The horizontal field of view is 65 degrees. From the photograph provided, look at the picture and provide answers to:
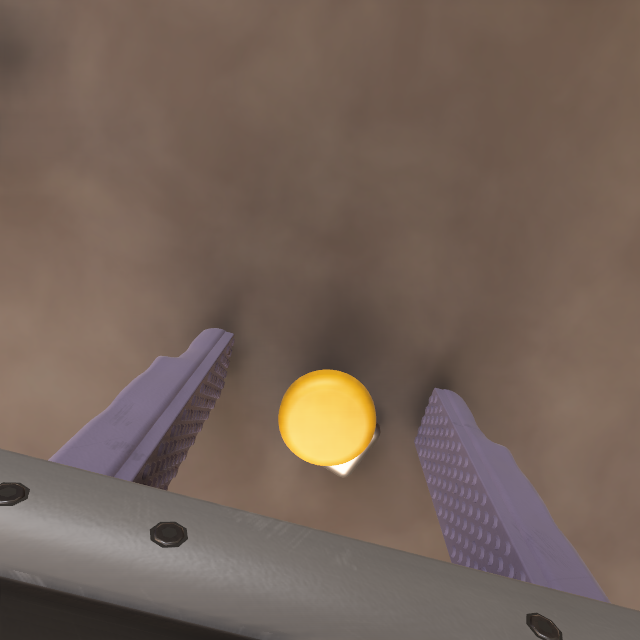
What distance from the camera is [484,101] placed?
16.7 cm

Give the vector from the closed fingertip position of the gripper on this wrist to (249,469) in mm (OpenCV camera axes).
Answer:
(-31, 35, 17)

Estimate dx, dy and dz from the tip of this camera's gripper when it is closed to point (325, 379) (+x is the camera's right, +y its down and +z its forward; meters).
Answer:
(-0.001, -0.007, -0.027)

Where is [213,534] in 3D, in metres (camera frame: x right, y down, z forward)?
(-0.014, 0.028, 0.066)

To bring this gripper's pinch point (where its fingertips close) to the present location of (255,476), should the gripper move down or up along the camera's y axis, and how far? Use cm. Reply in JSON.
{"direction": "down", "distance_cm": 3.8}

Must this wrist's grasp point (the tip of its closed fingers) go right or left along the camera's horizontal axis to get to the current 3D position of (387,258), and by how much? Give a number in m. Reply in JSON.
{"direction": "right", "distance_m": 0.022}

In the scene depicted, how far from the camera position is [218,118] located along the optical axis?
0.560 ft

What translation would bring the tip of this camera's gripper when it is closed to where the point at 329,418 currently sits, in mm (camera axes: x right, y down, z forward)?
(1, 6, -25)

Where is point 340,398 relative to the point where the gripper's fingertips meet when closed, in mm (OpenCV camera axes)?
(4, -1, -27)

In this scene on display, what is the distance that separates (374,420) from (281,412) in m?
0.030

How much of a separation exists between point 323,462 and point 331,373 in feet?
0.097

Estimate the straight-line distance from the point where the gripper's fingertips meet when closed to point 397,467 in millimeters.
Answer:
46

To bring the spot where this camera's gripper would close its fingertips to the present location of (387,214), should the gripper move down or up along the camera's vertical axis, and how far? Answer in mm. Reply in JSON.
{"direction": "up", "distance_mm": 63}

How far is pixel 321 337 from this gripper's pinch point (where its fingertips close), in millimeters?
20

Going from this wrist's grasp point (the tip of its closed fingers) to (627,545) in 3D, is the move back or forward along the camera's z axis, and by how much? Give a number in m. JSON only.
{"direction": "forward", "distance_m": 0.020}

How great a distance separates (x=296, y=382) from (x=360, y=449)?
30mm

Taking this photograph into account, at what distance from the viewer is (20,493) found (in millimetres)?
63

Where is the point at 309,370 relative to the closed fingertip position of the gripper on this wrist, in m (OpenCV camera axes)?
(-0.007, -0.006, 0.007)

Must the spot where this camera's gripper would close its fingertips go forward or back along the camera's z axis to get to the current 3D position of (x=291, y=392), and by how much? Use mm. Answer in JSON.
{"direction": "back", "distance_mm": 25}

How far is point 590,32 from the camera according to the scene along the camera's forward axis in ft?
0.529
